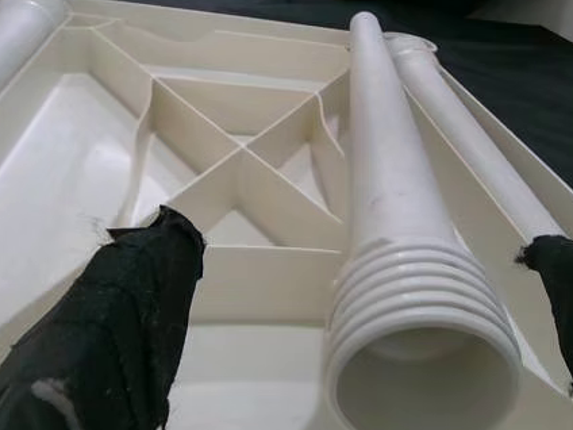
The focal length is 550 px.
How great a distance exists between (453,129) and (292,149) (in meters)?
0.093

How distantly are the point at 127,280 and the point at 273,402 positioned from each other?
11.7 centimetres

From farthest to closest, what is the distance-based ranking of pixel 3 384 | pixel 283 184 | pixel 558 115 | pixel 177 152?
pixel 558 115
pixel 177 152
pixel 283 184
pixel 3 384

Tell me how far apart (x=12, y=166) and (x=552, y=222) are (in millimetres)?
248

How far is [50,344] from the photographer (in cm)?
6.5

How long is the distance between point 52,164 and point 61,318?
0.225 metres

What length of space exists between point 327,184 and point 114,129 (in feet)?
0.403

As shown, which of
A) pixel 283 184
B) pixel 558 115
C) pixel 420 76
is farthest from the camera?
pixel 558 115

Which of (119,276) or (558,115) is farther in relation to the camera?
(558,115)

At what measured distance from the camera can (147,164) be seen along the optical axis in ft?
0.932

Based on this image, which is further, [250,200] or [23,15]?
[23,15]

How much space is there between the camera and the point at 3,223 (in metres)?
0.233

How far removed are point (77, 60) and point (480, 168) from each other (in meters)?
0.262

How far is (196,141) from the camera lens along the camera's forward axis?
0.287 meters

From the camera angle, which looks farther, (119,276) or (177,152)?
(177,152)

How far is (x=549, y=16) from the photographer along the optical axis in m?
0.818

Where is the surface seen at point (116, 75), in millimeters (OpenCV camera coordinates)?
(-103, -85, 339)

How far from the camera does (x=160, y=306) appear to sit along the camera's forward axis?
0.084m

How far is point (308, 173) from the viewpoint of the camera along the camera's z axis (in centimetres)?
30.0

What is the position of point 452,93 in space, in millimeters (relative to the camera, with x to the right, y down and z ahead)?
(114, -83, 365)

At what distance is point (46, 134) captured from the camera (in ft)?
0.972

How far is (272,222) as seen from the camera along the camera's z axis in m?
0.248

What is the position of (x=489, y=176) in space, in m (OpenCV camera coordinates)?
(0.098, -0.018, 0.258)
